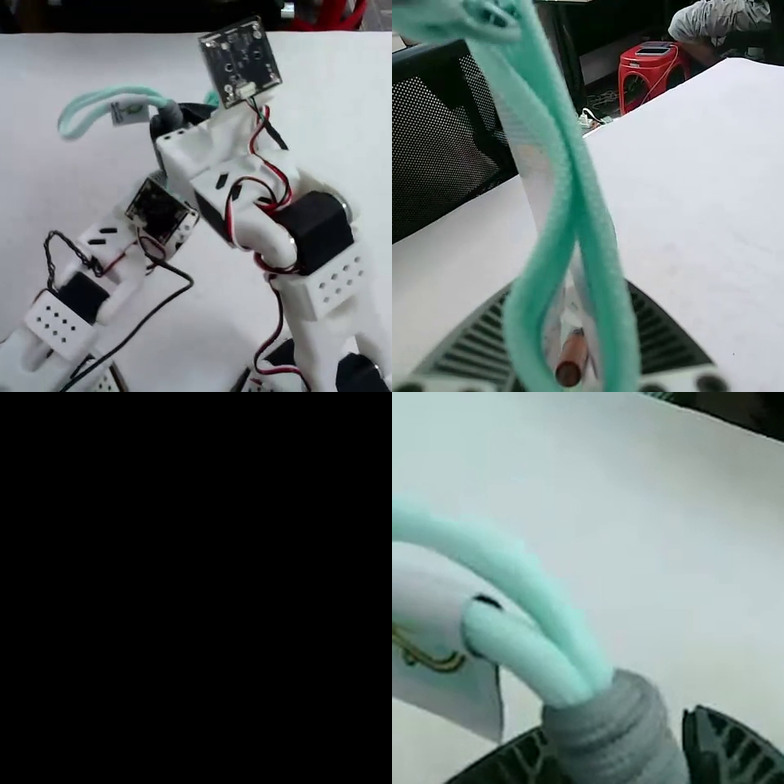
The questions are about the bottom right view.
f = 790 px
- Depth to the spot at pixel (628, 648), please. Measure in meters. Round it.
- Its depth is about 0.45 m.
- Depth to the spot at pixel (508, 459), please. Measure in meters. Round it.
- Its depth is about 0.56 m.
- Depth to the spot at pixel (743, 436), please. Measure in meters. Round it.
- Its depth is about 0.55 m.
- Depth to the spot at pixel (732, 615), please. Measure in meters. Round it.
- Its depth is about 0.46 m.
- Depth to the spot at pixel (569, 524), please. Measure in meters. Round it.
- Its depth is about 0.52 m.
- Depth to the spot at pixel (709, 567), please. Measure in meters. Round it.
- Its depth is about 0.48 m.
